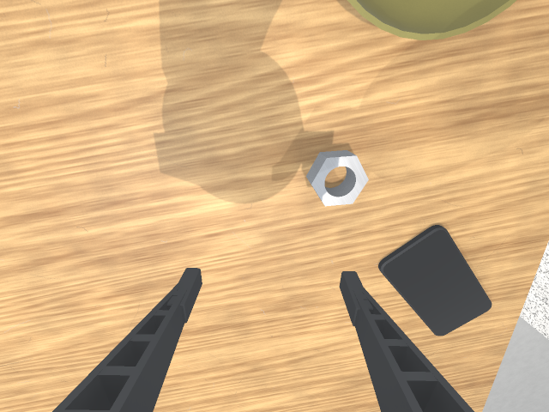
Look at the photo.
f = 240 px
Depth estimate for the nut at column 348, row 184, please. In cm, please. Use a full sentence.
The nut at column 348, row 184 lies at roughly 19.4cm from the camera.
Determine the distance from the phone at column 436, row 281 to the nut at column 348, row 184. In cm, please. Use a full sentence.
Measured point to point, the phone at column 436, row 281 and the nut at column 348, row 184 are 15.5cm apart.
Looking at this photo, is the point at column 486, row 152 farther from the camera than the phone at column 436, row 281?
No
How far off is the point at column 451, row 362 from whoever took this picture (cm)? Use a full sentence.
Seen from the camera, the point at column 451, row 362 lies at a depth of 32.7cm.
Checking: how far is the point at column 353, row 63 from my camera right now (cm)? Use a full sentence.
Relative to the camera, the point at column 353, row 63 sits at a depth of 16.8cm.
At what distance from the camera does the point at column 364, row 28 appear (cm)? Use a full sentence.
In this image, the depth of the point at column 364, row 28 is roughly 16.0cm.
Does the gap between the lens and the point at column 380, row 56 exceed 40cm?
No
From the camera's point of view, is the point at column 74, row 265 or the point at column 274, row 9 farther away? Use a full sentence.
Of the point at column 274, row 9 and the point at column 74, row 265, the camera is farther from the point at column 74, row 265.
